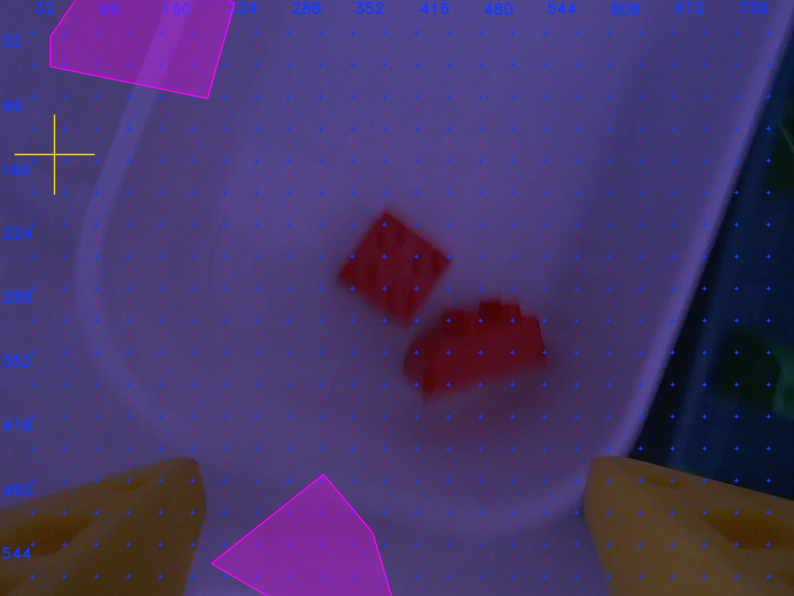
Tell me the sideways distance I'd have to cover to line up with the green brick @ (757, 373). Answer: right by 15.8 centimeters
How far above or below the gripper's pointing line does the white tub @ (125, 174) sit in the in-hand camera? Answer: up by 4.7 centimeters
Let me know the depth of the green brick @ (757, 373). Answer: approx. 20.8 centimeters
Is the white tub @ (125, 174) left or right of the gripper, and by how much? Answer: left by 6.7 centimeters
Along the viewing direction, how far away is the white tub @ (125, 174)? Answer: approx. 12.1 centimeters
